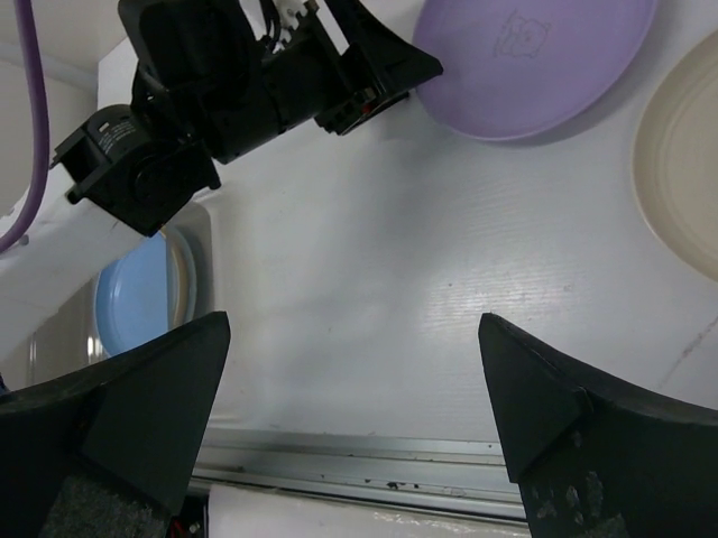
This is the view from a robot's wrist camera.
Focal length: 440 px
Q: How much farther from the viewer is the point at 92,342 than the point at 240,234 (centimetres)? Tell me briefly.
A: 21.3 cm.
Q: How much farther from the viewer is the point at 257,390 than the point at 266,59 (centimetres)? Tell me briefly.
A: 21.8 cm.
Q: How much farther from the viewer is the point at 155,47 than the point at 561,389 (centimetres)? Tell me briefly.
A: 16.1 cm.
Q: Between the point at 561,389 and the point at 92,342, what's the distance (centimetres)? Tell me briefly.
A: approx 88.9 cm
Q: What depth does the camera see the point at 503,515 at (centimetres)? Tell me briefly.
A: 35.9 cm.
